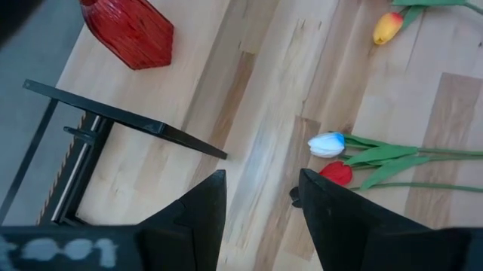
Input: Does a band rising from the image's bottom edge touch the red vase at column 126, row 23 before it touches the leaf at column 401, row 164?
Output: no
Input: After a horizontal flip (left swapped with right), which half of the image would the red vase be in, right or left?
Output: right
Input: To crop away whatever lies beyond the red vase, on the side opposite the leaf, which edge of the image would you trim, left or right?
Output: left
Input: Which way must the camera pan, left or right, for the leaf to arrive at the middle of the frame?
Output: right
